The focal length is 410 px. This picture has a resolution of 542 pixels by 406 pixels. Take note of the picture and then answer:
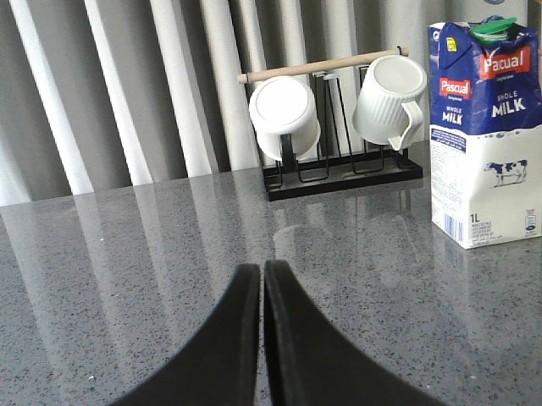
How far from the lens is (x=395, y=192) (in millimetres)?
541

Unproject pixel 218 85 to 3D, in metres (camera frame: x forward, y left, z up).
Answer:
(0.720, 0.093, 0.171)

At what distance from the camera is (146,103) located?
2.453 ft

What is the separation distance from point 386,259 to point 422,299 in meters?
0.068

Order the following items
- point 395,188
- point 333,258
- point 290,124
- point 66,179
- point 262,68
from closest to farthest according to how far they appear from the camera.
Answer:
point 333,258 → point 290,124 → point 395,188 → point 262,68 → point 66,179

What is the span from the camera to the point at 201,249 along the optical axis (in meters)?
0.471

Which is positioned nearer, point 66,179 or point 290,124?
point 290,124

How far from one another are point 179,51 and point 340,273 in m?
0.494

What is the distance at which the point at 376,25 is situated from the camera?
2.384 feet

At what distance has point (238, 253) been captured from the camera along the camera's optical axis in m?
0.450

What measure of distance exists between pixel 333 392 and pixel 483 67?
0.340 meters

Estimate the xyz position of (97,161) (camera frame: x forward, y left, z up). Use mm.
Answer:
(783, 326, 42)

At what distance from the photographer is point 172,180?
784 mm

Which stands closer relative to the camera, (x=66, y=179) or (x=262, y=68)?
(x=262, y=68)

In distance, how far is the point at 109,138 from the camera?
787mm

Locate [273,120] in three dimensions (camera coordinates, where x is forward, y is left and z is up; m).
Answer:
(0.523, -0.002, 0.081)

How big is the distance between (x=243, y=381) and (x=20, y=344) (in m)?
0.370

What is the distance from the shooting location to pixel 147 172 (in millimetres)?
775

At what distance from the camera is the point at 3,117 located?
0.751 meters

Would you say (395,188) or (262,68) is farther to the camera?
(262,68)

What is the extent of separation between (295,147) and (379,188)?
0.418ft

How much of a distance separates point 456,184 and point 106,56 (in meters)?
0.595

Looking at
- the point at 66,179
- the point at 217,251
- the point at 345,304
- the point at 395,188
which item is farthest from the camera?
the point at 66,179
